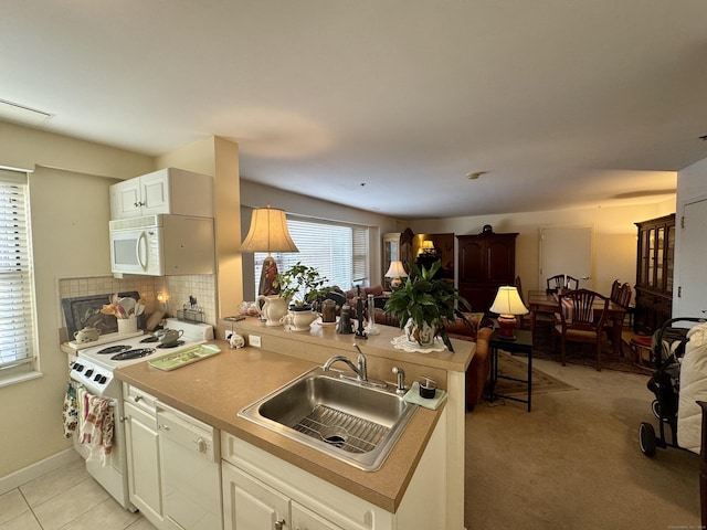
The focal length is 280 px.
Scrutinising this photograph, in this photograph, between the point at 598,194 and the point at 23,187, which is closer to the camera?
the point at 23,187

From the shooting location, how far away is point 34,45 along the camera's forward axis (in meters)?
1.17

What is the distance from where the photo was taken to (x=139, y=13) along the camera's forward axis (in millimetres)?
1017

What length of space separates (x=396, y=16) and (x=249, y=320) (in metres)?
2.01

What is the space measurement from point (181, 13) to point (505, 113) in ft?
5.79

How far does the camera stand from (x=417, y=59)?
1271mm

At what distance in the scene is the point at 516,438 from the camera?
232 centimetres

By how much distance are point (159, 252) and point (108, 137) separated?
1041 mm

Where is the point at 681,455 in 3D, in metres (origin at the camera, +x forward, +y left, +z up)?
(2.10, -2.46, -1.43)

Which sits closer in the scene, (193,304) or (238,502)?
(238,502)

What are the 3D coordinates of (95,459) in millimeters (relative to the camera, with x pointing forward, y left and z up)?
(1798, 1654, -1250)

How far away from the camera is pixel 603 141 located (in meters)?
2.23

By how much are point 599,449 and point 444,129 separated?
2728 millimetres

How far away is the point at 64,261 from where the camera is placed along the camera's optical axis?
6.92ft

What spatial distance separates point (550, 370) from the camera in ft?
11.8

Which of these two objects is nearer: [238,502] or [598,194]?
[238,502]

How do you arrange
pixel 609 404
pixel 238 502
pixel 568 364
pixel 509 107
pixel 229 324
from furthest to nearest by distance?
1. pixel 568 364
2. pixel 609 404
3. pixel 229 324
4. pixel 509 107
5. pixel 238 502

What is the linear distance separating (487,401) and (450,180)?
2511 millimetres

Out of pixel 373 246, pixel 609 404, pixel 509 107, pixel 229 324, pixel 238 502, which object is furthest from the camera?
pixel 373 246

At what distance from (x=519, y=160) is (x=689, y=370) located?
199 cm

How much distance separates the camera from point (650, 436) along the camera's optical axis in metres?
2.07

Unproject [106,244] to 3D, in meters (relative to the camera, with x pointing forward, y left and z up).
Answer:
(2.34, 2.06, 0.17)

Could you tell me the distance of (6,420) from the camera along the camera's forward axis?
6.19 ft
